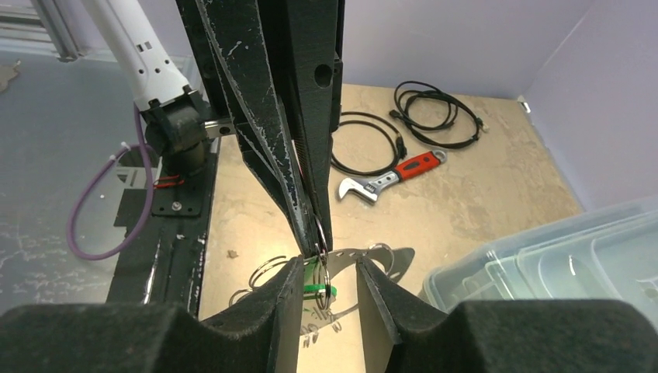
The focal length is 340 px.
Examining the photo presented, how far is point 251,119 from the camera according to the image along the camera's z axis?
0.140 m

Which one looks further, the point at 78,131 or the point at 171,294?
the point at 78,131

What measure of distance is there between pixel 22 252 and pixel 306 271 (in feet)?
1.607

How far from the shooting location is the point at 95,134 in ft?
1.836

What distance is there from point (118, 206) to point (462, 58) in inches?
29.76

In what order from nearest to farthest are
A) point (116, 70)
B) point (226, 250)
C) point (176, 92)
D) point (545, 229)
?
point (545, 229), point (176, 92), point (226, 250), point (116, 70)

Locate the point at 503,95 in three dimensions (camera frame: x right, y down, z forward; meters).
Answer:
(0.446, -0.253, 0.884)

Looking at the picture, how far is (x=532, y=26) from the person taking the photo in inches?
28.72

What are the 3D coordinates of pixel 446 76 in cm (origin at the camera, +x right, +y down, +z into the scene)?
(27.0, -27.7, 81.4)

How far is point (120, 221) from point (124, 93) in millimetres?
278

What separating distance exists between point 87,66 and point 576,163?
3.365 feet

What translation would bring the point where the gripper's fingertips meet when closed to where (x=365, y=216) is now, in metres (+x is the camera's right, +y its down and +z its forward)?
(0.054, 0.017, 0.426)

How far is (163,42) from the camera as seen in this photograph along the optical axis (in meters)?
0.681

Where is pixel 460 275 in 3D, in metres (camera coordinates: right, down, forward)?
(0.136, 0.091, 0.364)

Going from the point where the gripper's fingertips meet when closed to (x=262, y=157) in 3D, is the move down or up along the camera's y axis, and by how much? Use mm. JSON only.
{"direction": "up", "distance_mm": 43}

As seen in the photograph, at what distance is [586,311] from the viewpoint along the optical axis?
3.3 cm

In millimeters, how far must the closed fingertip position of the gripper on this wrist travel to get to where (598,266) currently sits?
327

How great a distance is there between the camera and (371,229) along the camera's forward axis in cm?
56.1

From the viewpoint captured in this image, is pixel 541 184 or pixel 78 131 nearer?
pixel 78 131

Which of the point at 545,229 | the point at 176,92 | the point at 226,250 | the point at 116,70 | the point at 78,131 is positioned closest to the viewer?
the point at 545,229

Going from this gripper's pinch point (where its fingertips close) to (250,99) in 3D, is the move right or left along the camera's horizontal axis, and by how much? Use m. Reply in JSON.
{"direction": "left", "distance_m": 0.033}

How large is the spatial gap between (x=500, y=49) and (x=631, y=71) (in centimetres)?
25.0

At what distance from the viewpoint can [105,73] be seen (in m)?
0.644

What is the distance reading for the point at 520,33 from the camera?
2.428ft

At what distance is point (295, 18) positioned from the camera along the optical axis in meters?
0.130

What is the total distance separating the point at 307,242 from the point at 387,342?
9.4 cm

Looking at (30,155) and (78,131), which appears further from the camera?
(78,131)
